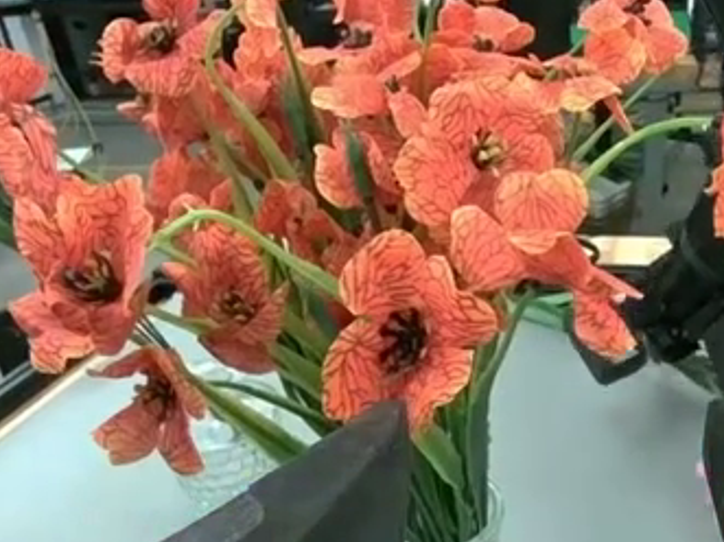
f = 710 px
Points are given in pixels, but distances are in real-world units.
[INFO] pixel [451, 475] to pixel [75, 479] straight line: 0.413 meters.
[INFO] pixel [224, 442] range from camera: 0.432 meters.
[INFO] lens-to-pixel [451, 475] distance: 0.202 meters.
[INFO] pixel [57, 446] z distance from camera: 0.578 meters.
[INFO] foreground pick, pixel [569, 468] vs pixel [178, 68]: Pixel [178, 68].
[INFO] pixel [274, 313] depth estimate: 0.161 meters.
